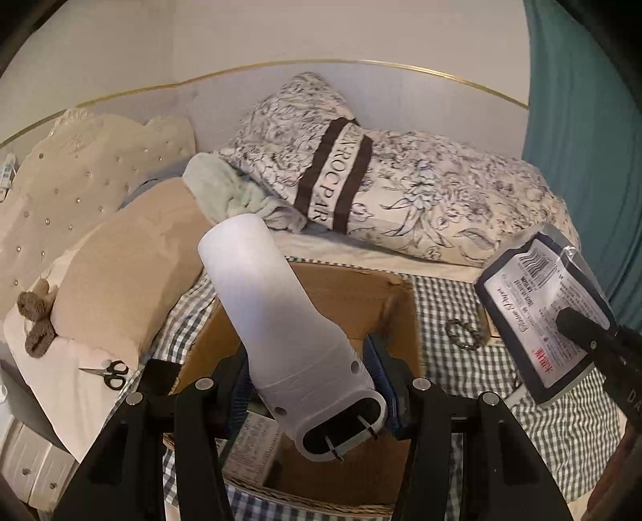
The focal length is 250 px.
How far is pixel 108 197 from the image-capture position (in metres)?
0.809

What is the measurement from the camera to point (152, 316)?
1.138 feet

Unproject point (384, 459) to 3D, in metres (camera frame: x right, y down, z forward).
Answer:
(0.090, 0.228, 0.234)

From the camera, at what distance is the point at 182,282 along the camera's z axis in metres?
0.454

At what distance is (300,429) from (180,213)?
0.613m

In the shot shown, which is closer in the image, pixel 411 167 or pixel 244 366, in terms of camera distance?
pixel 244 366

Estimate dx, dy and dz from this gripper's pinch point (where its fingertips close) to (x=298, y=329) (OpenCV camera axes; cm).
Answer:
(-0.4, -1.5, -4.3)

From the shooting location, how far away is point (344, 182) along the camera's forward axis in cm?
52.6

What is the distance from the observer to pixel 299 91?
0.710 meters

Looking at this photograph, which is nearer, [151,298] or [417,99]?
[151,298]

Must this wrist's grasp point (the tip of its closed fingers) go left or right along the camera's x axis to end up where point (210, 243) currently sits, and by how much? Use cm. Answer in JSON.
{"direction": "left", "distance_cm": 4.3}

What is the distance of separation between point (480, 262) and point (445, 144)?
0.419m

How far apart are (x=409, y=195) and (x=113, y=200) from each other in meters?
1.207

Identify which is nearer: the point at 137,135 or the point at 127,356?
the point at 127,356

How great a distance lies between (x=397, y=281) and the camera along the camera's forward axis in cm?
31.0

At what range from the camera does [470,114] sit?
0.846 m

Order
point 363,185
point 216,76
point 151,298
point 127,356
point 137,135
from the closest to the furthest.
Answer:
point 127,356, point 151,298, point 363,185, point 137,135, point 216,76

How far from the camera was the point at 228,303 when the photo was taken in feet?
0.310

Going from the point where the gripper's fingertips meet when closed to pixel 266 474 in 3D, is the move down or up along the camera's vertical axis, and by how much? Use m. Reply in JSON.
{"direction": "down", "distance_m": 0.152}

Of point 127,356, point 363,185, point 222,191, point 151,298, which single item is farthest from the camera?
point 222,191

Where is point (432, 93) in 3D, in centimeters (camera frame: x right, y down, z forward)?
(58.6, -88.3, 85.5)

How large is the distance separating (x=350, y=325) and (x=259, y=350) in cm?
30.6

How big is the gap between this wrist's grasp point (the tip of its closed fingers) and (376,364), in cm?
4.8

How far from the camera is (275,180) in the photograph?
559mm

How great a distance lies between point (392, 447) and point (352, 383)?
9.27 inches

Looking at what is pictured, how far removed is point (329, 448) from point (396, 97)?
1.325 m

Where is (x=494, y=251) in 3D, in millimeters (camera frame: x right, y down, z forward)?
(474, -62, 515)
